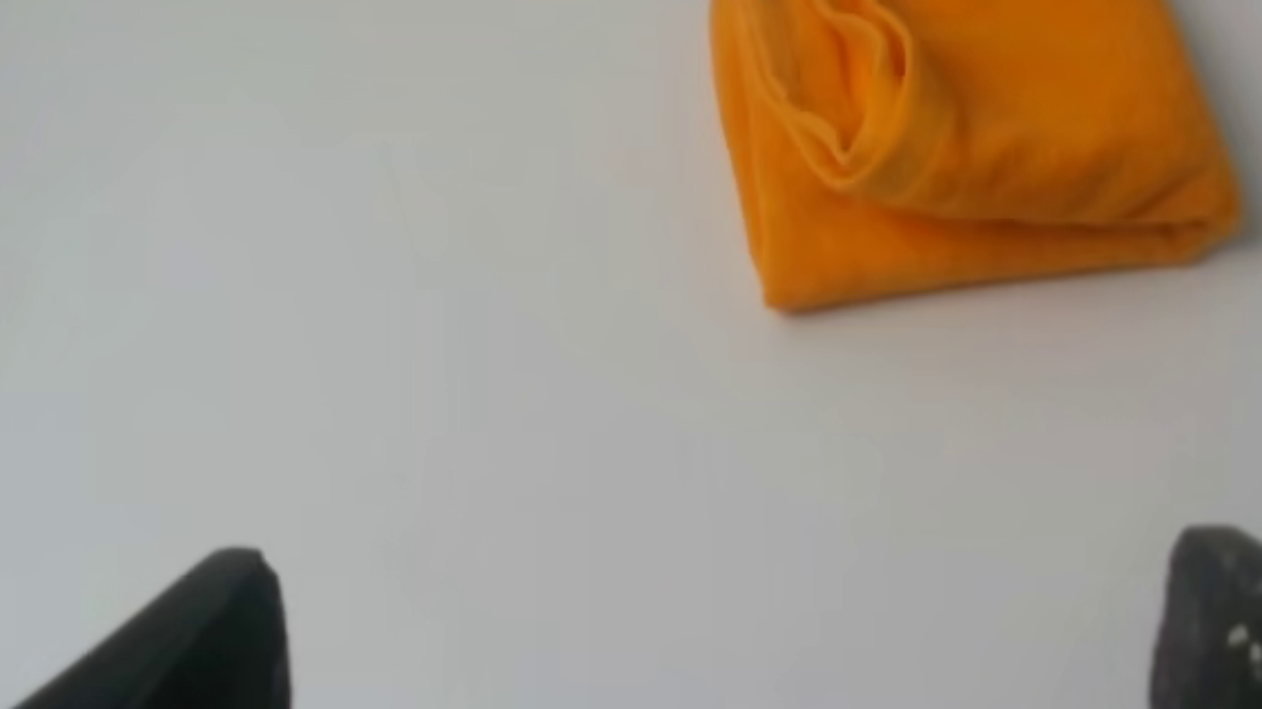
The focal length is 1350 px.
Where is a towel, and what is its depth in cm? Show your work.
Position in the image: (962, 99)
Edges: (723, 123), (1192, 66)
Span in pixels = sqrt((1192 - 723)^2 + (123 - 66)^2) = 472 px
Real span: about 18.5 cm
Distance = focal length * real span / span in pixels = 1350 * 18.5 / 472 = 52.9 cm
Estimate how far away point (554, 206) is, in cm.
56.1
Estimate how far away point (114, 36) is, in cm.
61.1
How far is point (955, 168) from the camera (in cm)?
48.1
